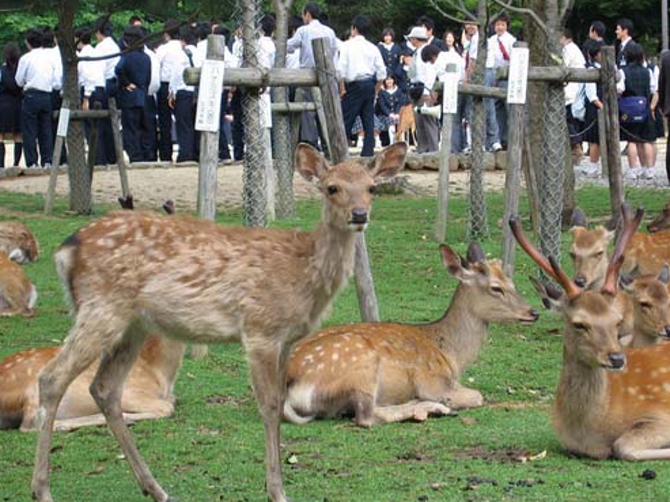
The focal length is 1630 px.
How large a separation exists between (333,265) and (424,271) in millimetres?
6341

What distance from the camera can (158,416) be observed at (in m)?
8.40

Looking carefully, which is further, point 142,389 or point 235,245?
point 142,389

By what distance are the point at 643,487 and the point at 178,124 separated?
56.3 feet

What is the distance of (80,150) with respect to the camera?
1788 cm

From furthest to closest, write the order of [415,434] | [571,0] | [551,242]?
[571,0] > [551,242] > [415,434]

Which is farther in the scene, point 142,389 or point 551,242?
point 551,242

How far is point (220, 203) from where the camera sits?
18.8 meters

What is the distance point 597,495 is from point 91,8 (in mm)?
31563

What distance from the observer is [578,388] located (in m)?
7.29

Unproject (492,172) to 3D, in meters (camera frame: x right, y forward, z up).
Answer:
(2.15, 22.22, 1.08)

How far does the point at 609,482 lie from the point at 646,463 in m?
0.43

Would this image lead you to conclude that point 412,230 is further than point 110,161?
No

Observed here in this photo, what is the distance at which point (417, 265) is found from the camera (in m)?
13.6

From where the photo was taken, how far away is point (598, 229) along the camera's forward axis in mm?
10592

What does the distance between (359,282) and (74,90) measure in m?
9.21

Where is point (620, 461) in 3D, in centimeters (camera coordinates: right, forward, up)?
(126, 721, -93)

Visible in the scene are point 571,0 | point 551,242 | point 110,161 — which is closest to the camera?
point 551,242

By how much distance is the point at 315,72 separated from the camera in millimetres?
9948

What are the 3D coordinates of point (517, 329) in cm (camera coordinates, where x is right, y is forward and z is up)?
(121, 1084, -52)

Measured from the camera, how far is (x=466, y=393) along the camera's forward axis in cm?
870

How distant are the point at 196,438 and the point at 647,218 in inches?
378

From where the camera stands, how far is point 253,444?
7.75 metres
